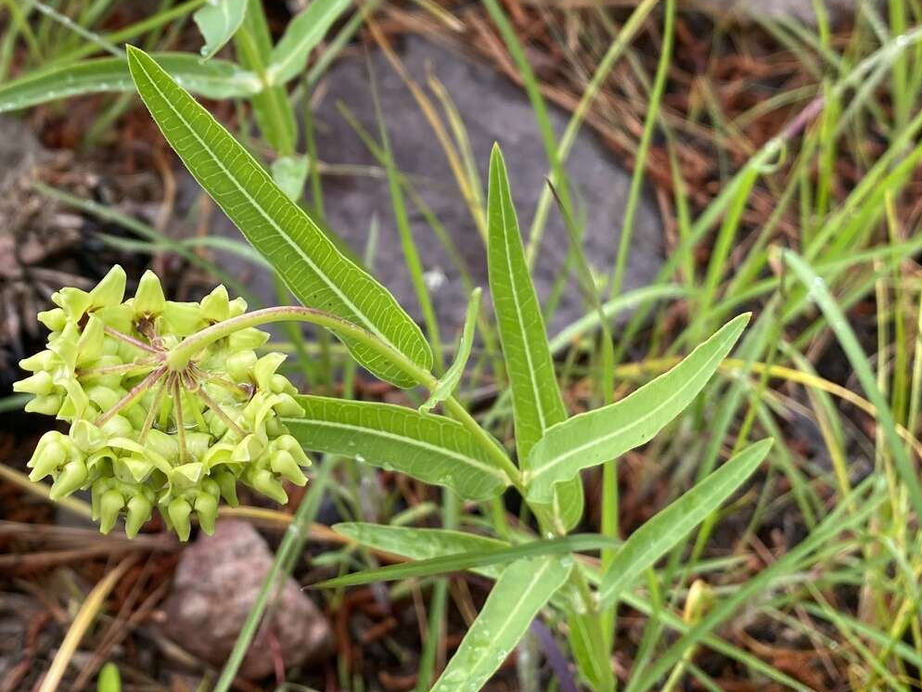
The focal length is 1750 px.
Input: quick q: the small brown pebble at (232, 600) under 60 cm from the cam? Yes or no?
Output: Yes.
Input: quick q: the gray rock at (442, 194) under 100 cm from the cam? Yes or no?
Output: Yes.
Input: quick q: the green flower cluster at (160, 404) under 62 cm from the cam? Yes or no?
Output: Yes.
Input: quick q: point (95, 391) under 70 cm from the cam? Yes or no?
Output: Yes.
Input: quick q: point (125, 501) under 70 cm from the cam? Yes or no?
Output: Yes.
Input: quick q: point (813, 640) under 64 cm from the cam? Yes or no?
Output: Yes.
